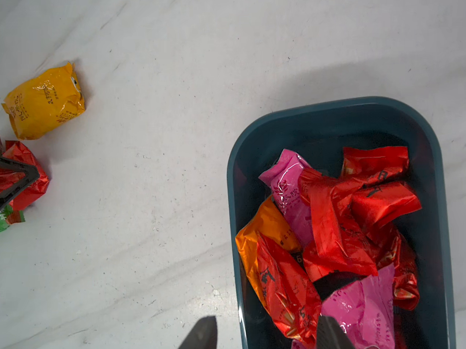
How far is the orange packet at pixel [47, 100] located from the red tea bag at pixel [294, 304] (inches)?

14.1 in

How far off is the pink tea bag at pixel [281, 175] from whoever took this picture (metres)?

0.228 m

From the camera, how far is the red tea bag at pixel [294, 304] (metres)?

0.186 m

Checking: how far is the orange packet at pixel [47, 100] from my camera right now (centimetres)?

29.9 cm

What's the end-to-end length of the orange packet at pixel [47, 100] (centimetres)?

9.8 cm

